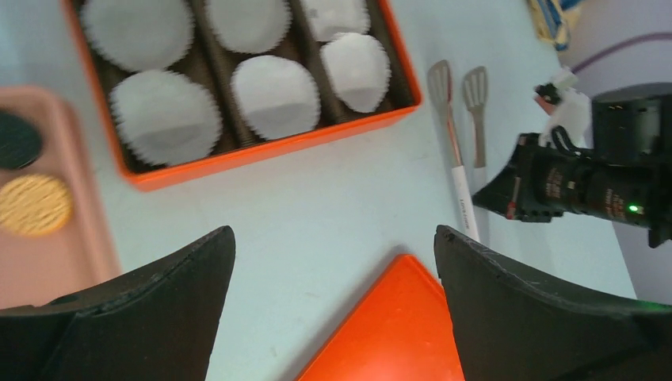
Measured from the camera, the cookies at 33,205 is 26.0 centimetres away.
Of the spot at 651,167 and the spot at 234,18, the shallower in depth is the spot at 651,167.
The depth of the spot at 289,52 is 38.7 centimetres.
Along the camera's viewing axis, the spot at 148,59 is 32.3 centimetres out.
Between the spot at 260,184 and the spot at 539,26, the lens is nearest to the spot at 260,184.
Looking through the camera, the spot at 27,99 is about 26.9 centimetres away.
